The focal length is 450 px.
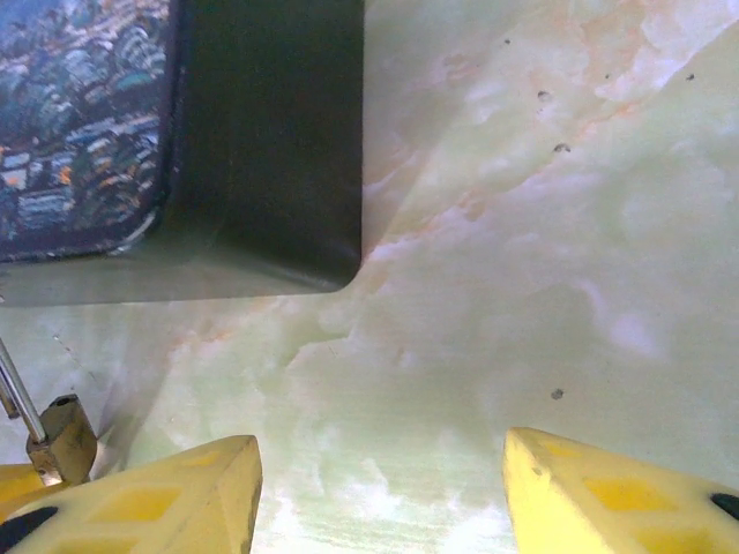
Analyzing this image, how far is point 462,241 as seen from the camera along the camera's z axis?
0.467 feet

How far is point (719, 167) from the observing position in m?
0.12

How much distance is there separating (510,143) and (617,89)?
3.3cm

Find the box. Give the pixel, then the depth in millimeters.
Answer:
[81, 115], 88 millimeters

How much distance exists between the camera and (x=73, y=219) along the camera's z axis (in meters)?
0.08

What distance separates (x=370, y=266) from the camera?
0.15 m

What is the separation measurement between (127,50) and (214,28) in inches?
0.66

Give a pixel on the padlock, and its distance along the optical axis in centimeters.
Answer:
(64, 433), 16.7 centimeters

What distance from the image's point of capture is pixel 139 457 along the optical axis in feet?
0.60

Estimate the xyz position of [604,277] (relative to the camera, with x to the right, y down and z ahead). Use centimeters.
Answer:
(6.5, 0.0, 12.5)

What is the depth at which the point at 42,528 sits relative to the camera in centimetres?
6.0

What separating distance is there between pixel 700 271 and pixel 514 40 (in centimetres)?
9.0

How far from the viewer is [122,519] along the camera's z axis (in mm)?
64

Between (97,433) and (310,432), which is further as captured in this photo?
(97,433)

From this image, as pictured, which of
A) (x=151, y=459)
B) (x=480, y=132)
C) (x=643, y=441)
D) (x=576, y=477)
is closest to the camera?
(x=576, y=477)

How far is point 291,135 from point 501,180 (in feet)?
0.22

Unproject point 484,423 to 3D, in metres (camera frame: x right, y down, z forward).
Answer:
(0.033, 0.043, 0.132)

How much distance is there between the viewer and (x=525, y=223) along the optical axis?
0.444 feet

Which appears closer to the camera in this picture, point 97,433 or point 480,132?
point 480,132
